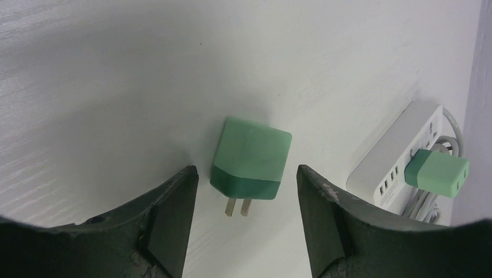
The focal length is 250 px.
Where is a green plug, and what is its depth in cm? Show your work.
Pixel: (436, 170)
Endpoints: (430, 192), (441, 152)
Size in the image = √((441 − 430)² + (192 − 152)²) = 41 px
Real size ≈ 4.5 cm
Distance from the camera = focal length × real size / size in the image = 250 × 4.5 / 41 = 27.4 cm
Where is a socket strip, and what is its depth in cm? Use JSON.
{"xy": [376, 183], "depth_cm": 24.7}
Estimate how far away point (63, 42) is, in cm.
10.1
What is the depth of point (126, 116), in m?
0.123
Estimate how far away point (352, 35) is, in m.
0.213
